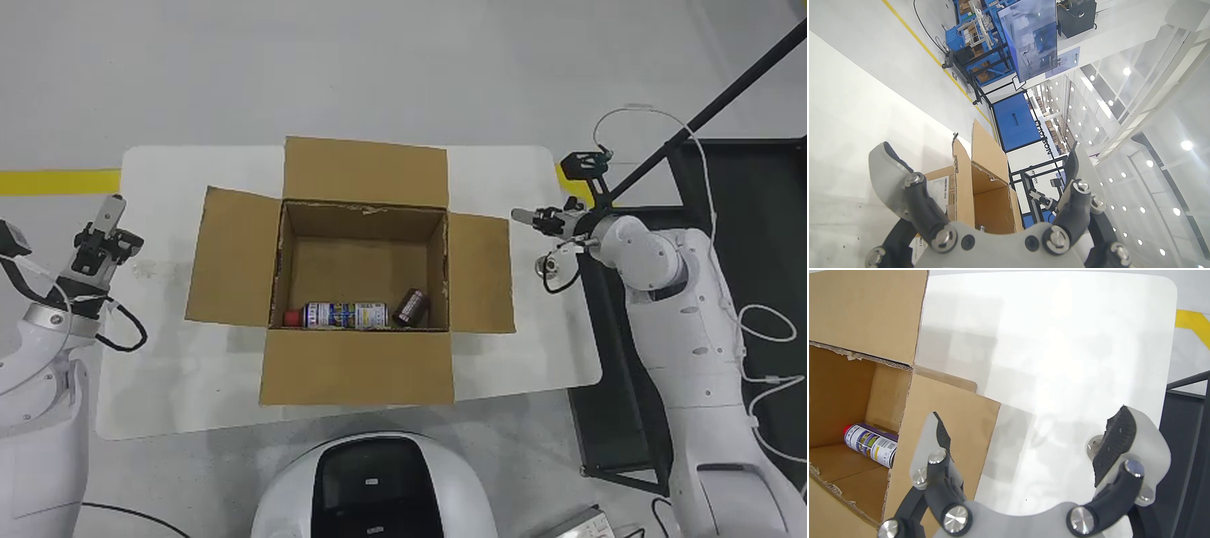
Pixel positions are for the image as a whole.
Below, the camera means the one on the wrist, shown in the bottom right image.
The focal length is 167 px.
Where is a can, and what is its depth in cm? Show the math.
Pixel: (871, 443)
Edges: (865, 455), (876, 428)
Size in the image = sqrt((876 - 865)**2 + (455 - 428)**2) = 29 px
Real size ~ 6.1 cm
Distance = focal length * real size / size in the image = 167 * 6.1 / 29 = 35.1 cm
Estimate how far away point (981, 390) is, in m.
0.354
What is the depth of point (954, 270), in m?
1.076
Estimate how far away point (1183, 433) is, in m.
0.782
